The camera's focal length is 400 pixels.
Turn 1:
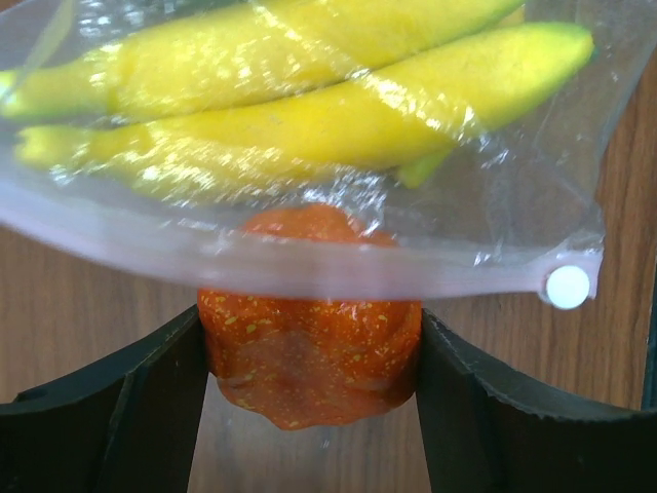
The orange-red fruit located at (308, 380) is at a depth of 12 cm.
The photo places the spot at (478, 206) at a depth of 17 cm.
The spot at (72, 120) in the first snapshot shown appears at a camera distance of 13 cm.
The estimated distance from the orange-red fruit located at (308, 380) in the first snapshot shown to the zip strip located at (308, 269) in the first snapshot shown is 3 cm.
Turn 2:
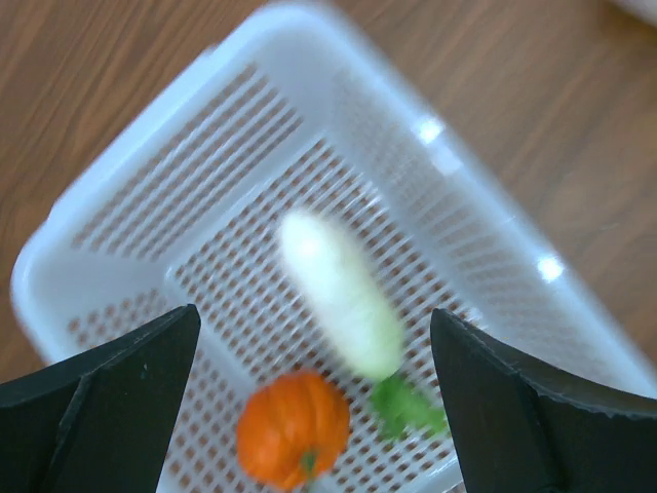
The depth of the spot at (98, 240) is 27 cm.
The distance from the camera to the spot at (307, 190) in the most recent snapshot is 32 cm.
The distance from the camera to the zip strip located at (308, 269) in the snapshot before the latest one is 11 cm.
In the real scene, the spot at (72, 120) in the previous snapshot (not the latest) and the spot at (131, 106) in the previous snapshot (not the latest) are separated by 2 cm, point to point.
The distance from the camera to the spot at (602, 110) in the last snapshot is 28 cm.
